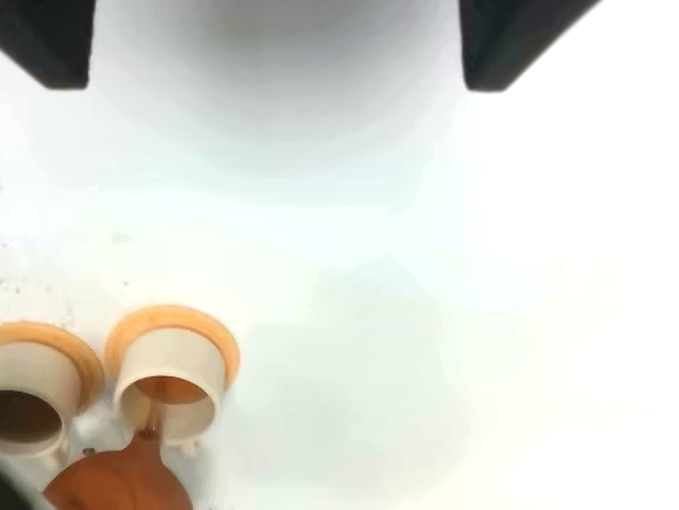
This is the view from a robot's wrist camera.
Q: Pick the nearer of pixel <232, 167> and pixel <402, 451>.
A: pixel <232, 167>
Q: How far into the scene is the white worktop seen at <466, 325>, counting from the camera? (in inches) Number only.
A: 17.8
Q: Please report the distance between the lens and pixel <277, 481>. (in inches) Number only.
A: 20.5
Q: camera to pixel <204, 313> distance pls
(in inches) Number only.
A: 17.3
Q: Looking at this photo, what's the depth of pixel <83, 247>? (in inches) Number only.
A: 16.2
